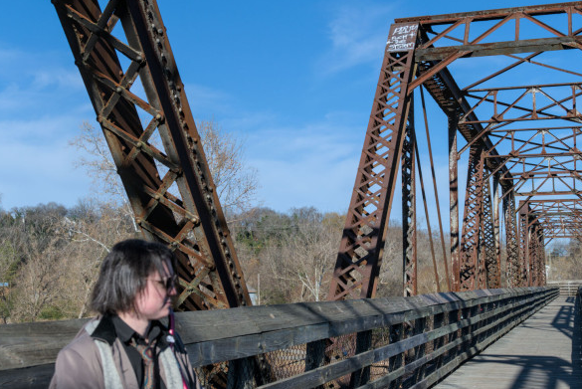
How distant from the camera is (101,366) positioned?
1.94 meters

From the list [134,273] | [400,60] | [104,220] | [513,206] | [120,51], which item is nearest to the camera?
[134,273]

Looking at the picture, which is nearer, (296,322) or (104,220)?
(296,322)

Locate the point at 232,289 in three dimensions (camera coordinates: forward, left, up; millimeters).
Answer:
(4319, 383, -617)

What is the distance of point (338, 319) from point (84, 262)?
26157mm

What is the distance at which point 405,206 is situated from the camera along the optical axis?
34.8 feet

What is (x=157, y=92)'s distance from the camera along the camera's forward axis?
3.77m

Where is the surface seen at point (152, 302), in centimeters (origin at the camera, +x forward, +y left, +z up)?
(209, 44, -34)

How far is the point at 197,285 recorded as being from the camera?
410 centimetres

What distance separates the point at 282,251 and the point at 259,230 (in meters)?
15.0

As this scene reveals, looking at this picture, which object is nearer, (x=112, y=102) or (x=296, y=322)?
(x=112, y=102)

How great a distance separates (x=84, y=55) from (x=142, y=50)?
0.32 metres

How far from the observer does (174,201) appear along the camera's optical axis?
4217 mm

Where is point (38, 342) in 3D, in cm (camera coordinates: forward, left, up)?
(239, 91, -53)

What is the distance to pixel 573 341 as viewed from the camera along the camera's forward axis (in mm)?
14962

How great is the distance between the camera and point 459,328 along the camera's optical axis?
9946 mm

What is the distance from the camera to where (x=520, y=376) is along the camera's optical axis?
30.5 feet

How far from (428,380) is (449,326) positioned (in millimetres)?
1355

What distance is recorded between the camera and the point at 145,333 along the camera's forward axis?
6.90 ft

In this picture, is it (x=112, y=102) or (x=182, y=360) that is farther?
(x=112, y=102)

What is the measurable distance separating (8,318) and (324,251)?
19.3m

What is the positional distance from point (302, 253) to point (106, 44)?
4200cm

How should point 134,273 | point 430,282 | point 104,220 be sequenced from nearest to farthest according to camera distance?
point 134,273
point 104,220
point 430,282
